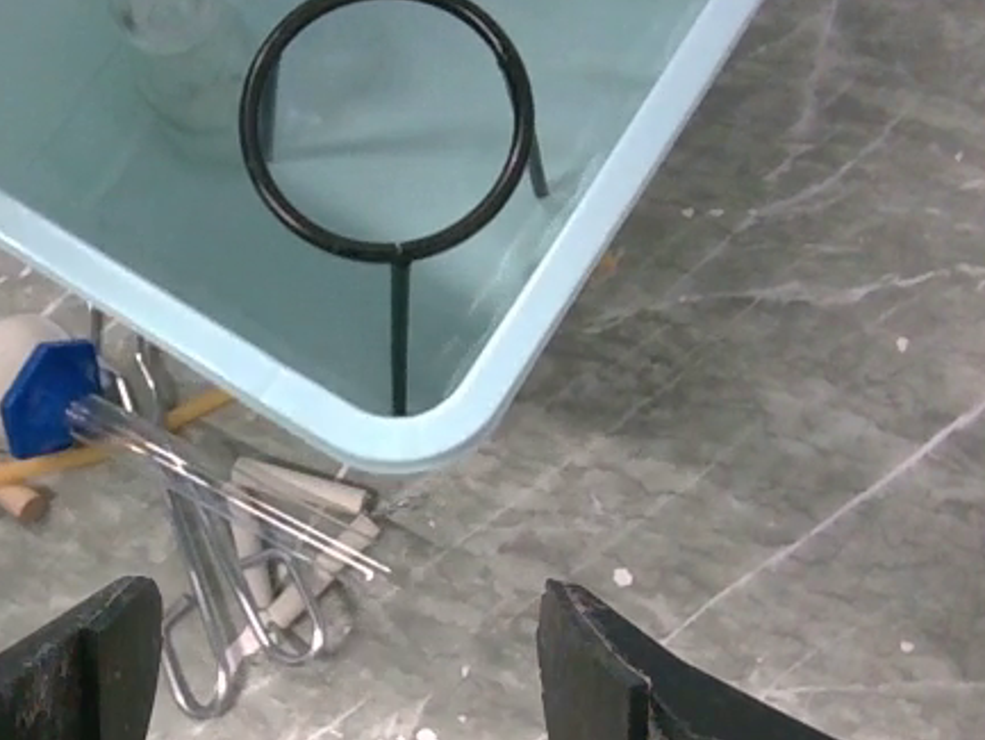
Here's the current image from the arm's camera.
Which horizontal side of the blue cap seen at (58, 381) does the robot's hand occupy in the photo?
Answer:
Right
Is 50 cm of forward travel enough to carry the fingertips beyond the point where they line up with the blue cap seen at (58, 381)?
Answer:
Yep
